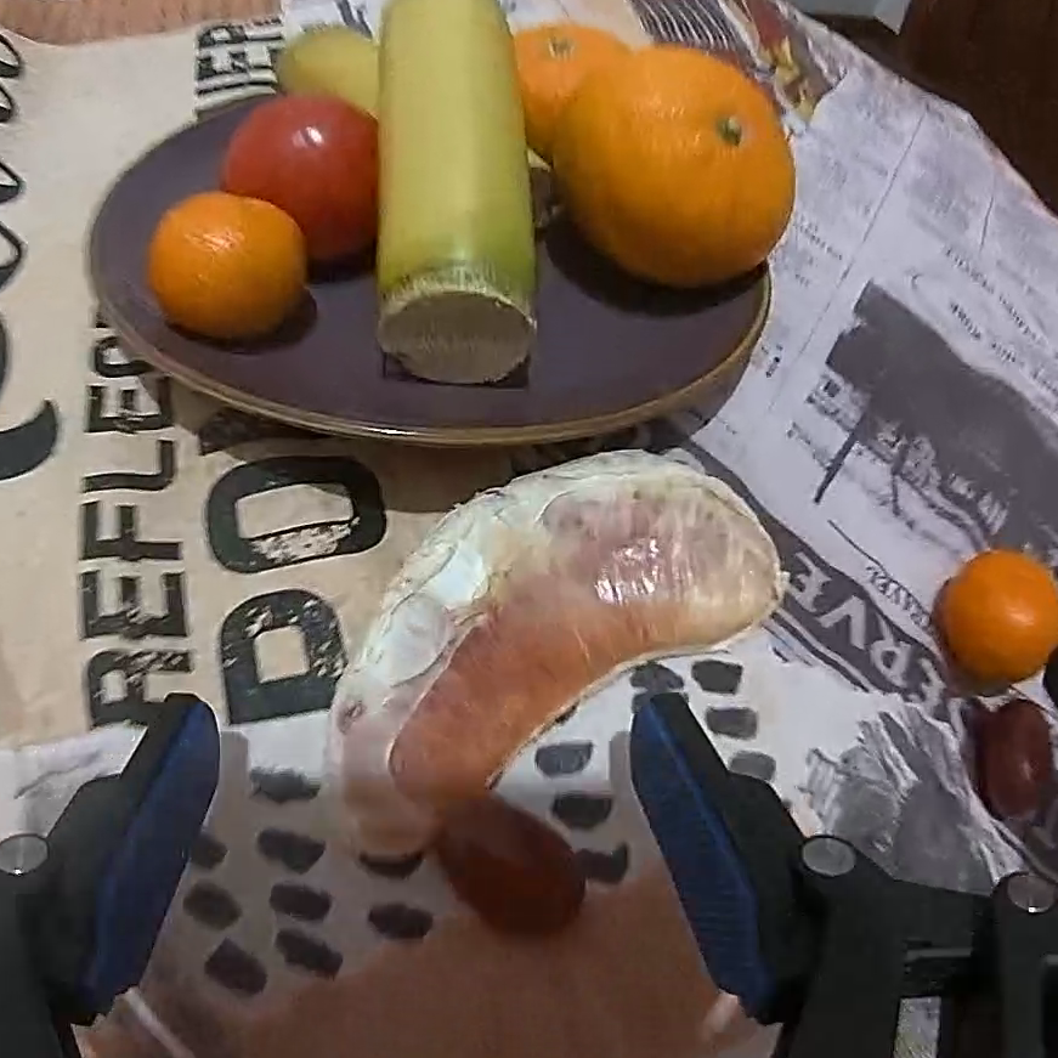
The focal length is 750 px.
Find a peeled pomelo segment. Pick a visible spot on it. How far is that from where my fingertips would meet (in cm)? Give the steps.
Where the fingertips would meet: at (426, 707), depth ≈ 13.1 cm
Peeled pomelo segment: at (598, 566), depth ≈ 14.2 cm
Forward = object depth - fingertip depth = 14.2 - 13.1 = 1.1 cm
Right of the fingertips ≈ 3.3 cm
Down from the fingertips ≈ -2.4 cm
Straight-line distance = √(forward² + right² + down²) = √(1.1² + 3.3² + (-2.4)²) = 4.2 cm
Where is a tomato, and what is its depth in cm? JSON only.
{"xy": [301, 154], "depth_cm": 16.9}
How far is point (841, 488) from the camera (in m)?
0.174
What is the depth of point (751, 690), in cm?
14.1
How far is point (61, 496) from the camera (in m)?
0.160
